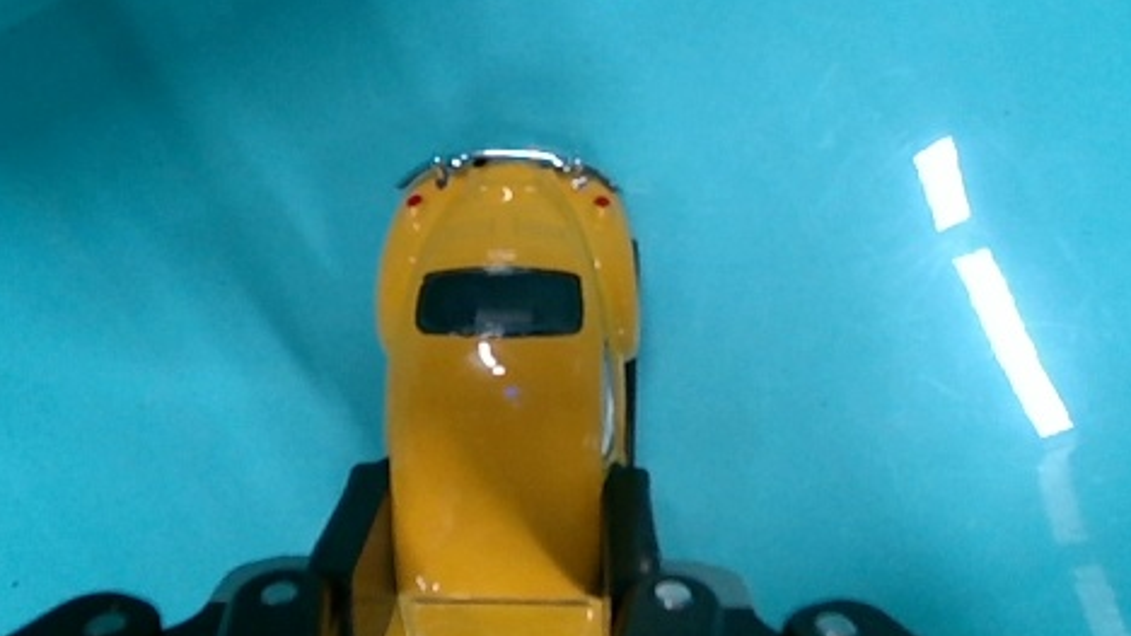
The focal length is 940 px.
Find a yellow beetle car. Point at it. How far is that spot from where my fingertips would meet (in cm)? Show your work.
Where the fingertips would meet: pixel (504, 523), depth ≈ 16.4 cm
Yellow beetle car: pixel (508, 310), depth ≈ 14.1 cm
Ahead = object depth − fingertip depth = 14.1 − 16.4 = -2.3 cm
Right of the fingertips ≈ 0.2 cm
Down from the fingertips ≈ -4.1 cm
Distance = √(ahead² + right² + down²) = √((-2.3)² + 0.2² + (-4.1)²) = 4.7 cm
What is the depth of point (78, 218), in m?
0.184
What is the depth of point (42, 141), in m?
0.181
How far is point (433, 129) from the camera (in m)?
0.175
